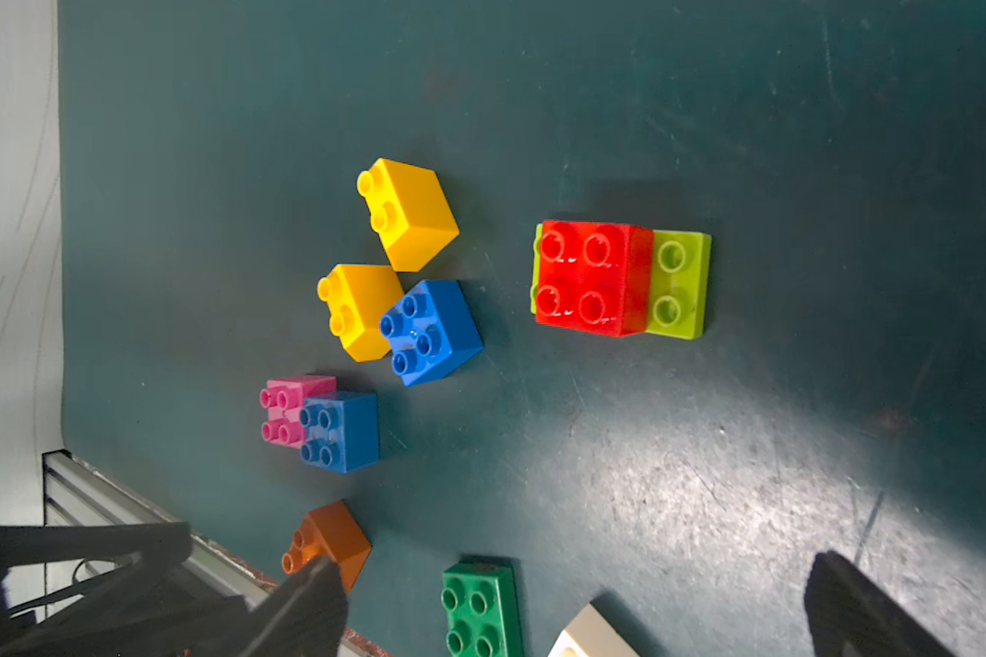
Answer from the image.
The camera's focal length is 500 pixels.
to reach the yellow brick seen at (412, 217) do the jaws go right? No.
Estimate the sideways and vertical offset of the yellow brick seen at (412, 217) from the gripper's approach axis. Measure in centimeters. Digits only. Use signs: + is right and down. [-6.2, -2.7]
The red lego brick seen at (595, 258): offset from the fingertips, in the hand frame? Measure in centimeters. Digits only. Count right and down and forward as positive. [+1.0, -2.9, +8.8]
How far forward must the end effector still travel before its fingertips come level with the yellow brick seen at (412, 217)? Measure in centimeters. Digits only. 13.5
